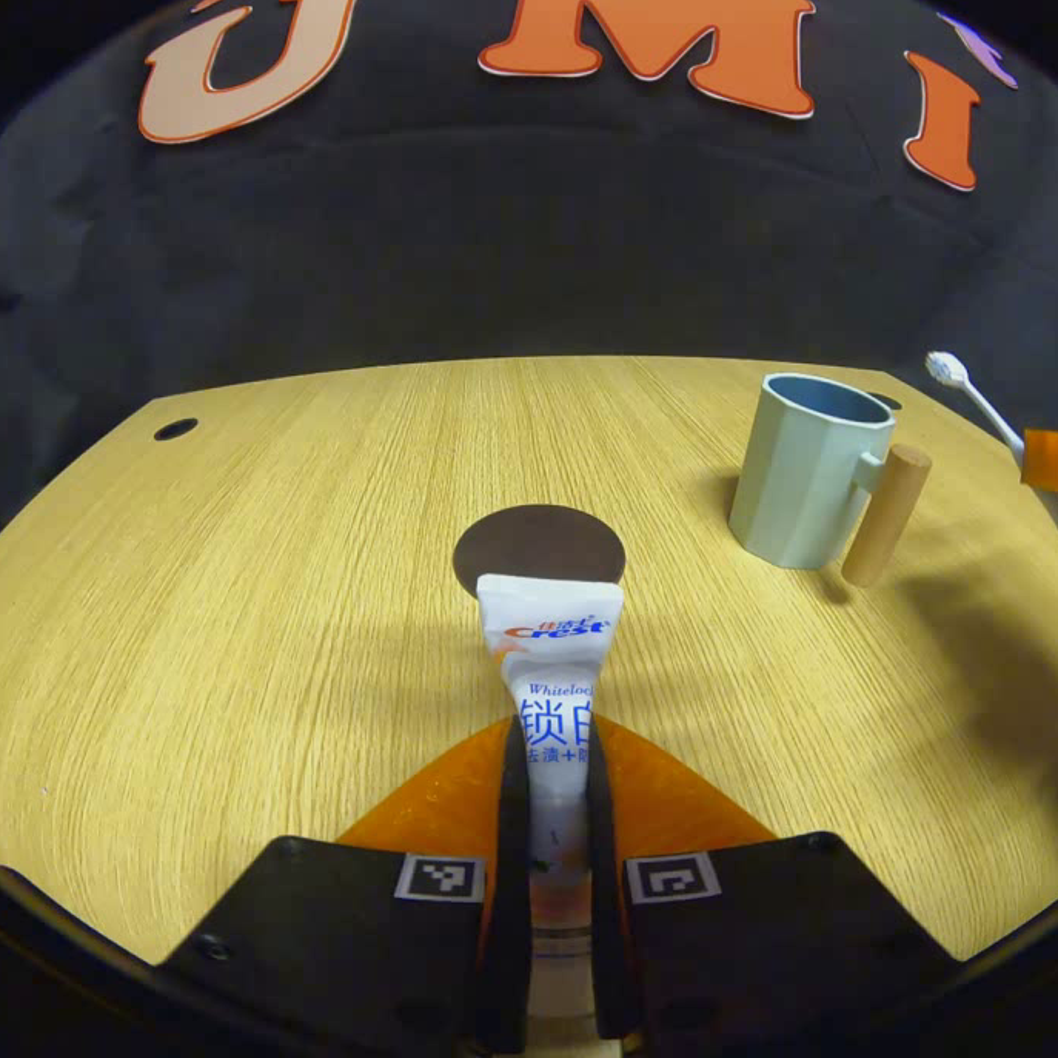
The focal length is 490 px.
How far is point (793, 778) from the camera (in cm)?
15.3
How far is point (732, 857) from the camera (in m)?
0.061
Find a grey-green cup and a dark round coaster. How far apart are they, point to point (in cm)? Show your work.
Grey-green cup: pixel (820, 439), depth ≈ 20.0 cm
Dark round coaster: pixel (539, 539), depth ≈ 27.5 cm
Difference across the image ≈ 14.1 cm
Depth difference = 27.5 − 20.0 = 7.5 cm
Total distance = √(difference across the image² + depth difference²) = √(14.1² + 7.5²) = 16.0 cm
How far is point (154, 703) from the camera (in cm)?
16.5
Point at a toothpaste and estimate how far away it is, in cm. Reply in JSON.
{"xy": [545, 616], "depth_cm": 15.4}
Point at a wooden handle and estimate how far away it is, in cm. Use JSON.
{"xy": [909, 462], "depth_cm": 16.4}
